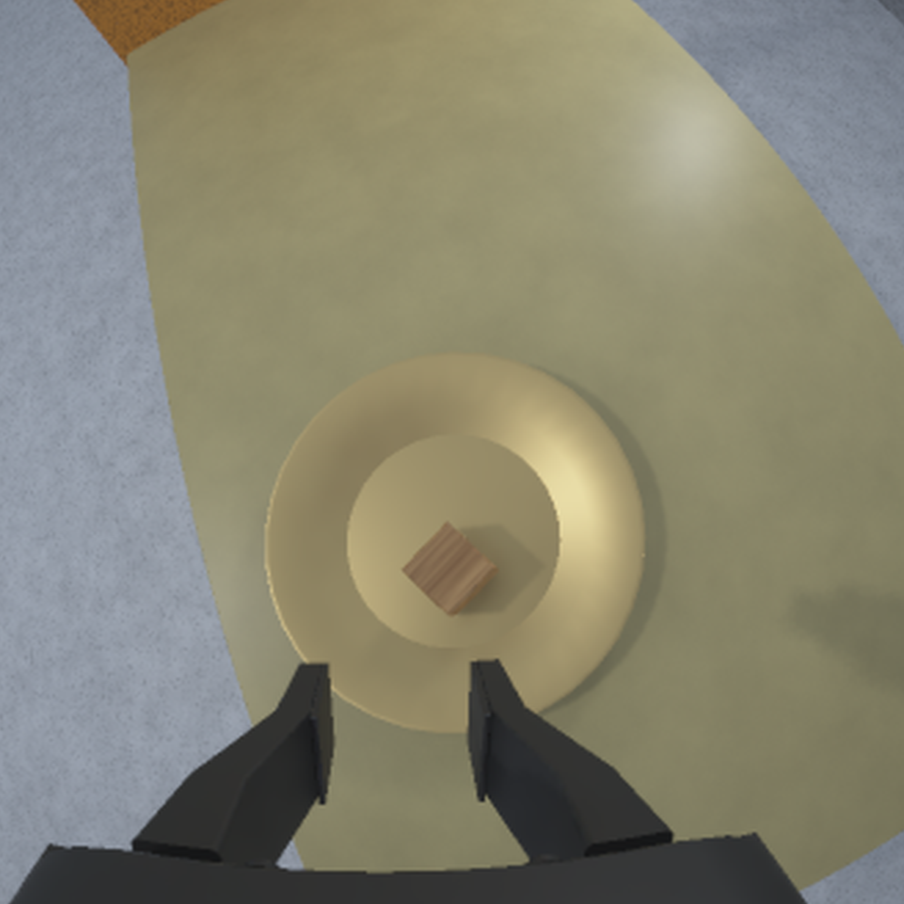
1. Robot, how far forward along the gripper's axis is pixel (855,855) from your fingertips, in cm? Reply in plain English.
The gripper's remaining advance to be level with pixel (855,855) is 10.3 cm.
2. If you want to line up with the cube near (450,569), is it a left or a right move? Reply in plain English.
From the hand's current position, the cube near (450,569) is to the right.
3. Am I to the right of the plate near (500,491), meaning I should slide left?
no
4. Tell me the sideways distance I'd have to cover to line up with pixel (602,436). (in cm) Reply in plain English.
The lateral shift required before the jaws line up with pixel (602,436) is 12.8 cm right.
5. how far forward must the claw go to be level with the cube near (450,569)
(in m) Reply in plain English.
The approach-axis offset between the TCP and the cube near (450,569) is 0.210 m.
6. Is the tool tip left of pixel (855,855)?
yes
